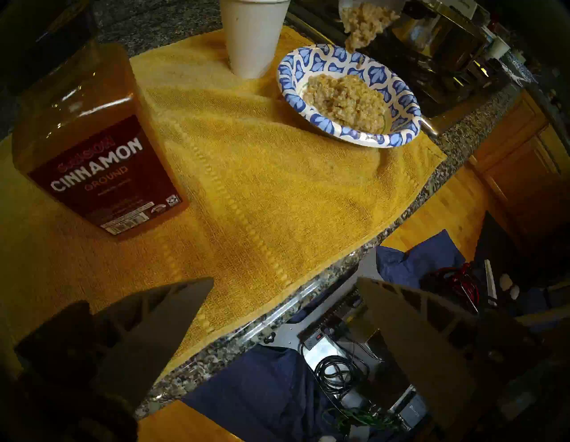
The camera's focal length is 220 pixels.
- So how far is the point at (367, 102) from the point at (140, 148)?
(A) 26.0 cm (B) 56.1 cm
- A
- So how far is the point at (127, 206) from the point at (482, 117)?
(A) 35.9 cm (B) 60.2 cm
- B
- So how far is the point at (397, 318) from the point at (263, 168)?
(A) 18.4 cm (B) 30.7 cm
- A
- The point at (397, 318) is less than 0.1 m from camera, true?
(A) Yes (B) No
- A
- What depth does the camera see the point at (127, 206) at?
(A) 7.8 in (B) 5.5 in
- B
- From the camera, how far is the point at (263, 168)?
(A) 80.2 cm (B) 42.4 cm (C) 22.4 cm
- C
